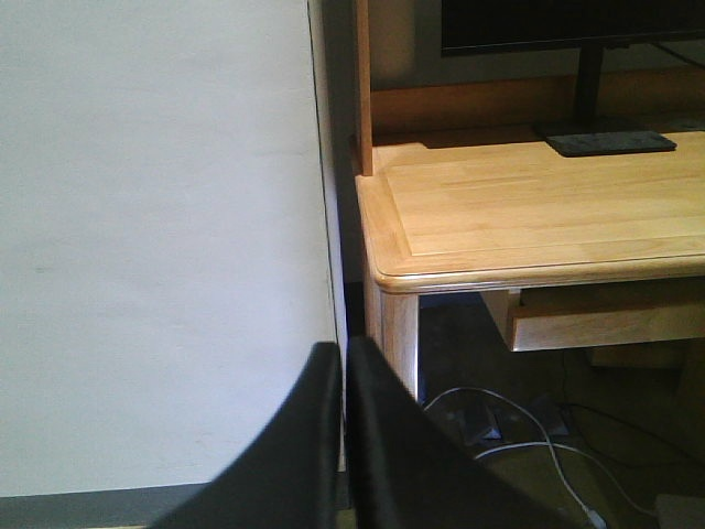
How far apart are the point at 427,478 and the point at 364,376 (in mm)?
32

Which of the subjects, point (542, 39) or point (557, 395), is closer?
point (542, 39)

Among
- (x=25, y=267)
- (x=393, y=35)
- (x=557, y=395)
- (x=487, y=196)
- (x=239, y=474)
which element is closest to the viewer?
(x=239, y=474)

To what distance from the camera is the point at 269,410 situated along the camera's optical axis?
3.245 feet

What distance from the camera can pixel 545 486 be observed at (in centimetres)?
116.0

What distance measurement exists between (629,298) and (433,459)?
59.3 cm

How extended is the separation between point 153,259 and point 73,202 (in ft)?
0.46

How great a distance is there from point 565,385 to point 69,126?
126.8 cm

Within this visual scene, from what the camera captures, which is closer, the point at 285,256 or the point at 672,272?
the point at 672,272

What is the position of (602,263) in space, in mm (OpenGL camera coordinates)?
(262, -22, -551)

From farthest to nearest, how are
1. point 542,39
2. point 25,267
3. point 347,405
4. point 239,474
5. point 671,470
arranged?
point 671,470, point 25,267, point 542,39, point 347,405, point 239,474

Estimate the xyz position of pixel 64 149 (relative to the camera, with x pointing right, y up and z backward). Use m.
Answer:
(-0.385, 0.129, -0.767)

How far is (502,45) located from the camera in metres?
0.80

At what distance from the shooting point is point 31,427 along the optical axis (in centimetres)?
99.0

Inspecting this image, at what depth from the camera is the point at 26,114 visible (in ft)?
2.44

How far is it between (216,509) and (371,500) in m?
0.02

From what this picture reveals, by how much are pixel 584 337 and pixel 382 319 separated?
8.60 inches

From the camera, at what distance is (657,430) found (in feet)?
4.15

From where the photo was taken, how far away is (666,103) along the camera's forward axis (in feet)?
3.27

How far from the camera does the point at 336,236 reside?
0.85m

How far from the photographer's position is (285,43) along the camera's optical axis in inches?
28.09

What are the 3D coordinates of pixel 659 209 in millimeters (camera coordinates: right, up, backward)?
(373, 37, -645)

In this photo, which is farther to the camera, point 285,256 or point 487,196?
point 285,256
